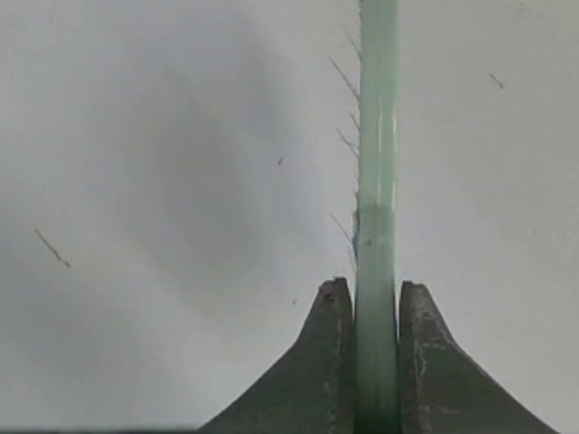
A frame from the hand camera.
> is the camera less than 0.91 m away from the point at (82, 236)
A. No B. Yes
B
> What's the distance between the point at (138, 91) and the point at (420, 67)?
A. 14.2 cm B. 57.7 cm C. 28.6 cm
A
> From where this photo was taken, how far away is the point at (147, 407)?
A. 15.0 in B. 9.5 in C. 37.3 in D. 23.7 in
A
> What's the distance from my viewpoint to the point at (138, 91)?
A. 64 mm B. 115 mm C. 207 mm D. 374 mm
D
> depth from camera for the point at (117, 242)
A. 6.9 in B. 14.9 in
B
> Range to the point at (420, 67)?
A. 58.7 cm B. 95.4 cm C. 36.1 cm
C
